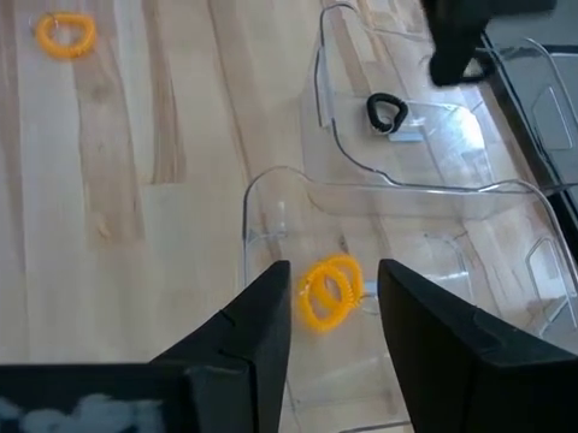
1. How far does the surface at (184, 96) lie from the point of view of this shot? Tell me briefly.
0.391 m, roughly.
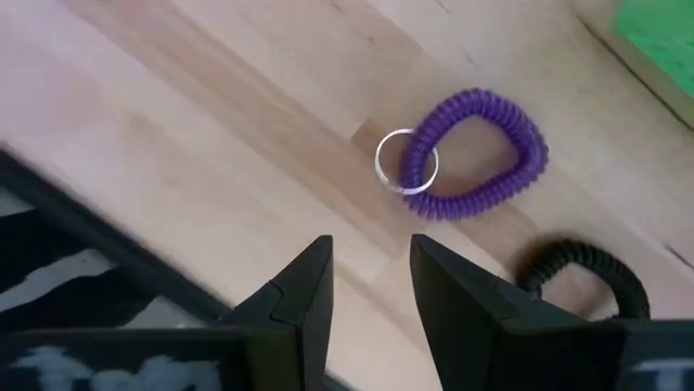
2. How far does the surface at (468, 266) lie from the point of view of this shot? Tell me briefly.
0.084 m, roughly.
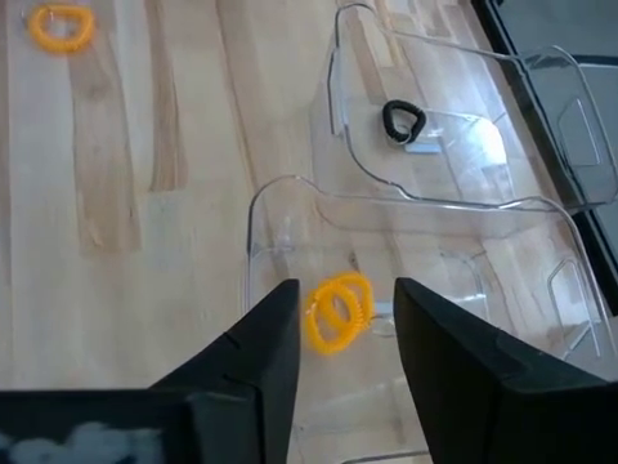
3. How far does the surface at (537, 137) lie from the point of view of this shot? Tell me briefly.
0.495 m, roughly.
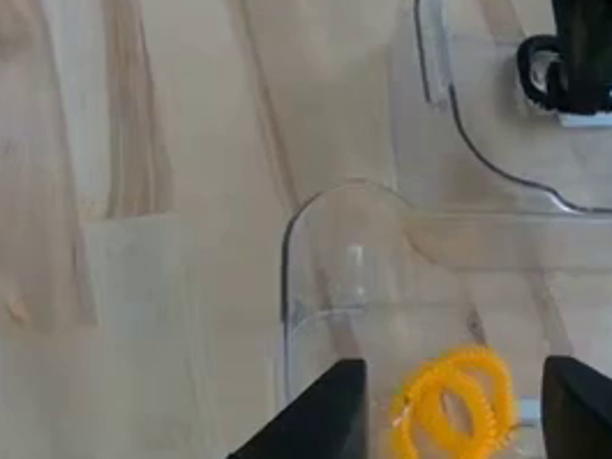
4. How far does the surface at (8, 234) lie from the point of view of this shot? Tell me briefly.
0.350 m, roughly.
